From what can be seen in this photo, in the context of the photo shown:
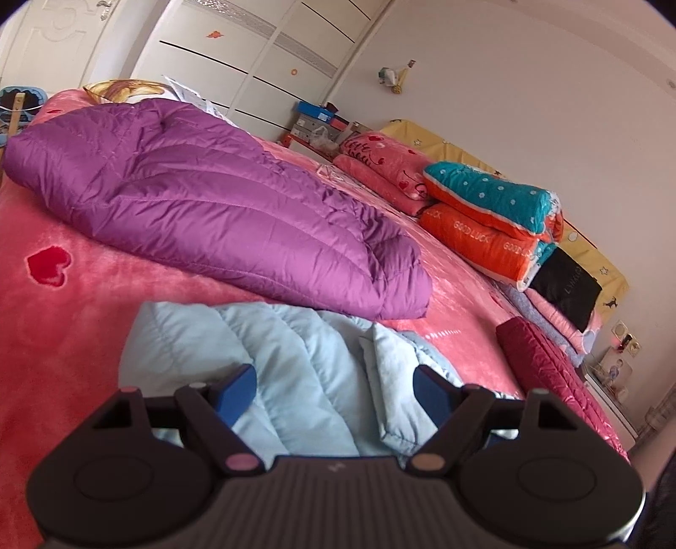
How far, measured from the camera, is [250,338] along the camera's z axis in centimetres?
17.2

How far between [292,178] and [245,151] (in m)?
0.068

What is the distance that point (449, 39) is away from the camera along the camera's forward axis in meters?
1.665

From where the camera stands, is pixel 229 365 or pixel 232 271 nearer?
pixel 229 365

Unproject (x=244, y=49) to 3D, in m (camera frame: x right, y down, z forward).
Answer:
(-0.621, -1.693, 1.597)

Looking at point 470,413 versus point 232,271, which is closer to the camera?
point 470,413

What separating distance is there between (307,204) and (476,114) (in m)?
1.981

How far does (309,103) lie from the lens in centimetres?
211.9

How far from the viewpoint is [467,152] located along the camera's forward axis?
5.744 ft

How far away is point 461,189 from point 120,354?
1380mm

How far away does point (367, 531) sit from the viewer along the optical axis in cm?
4.2

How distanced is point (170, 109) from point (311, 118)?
210.9cm

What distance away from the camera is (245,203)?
255 mm

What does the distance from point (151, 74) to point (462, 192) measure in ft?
6.334

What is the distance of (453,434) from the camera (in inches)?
2.74

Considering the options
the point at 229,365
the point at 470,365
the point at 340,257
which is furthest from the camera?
the point at 470,365

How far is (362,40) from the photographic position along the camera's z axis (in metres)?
2.039

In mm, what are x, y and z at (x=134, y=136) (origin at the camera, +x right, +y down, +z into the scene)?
(-212, -170, 251)

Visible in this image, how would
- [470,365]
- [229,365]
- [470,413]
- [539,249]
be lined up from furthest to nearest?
[539,249], [470,365], [229,365], [470,413]

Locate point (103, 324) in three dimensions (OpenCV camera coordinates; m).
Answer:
(-0.153, 0.018, 0.167)

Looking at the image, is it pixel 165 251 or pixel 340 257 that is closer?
pixel 165 251

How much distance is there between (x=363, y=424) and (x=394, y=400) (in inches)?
0.89

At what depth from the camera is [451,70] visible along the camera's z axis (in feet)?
5.631
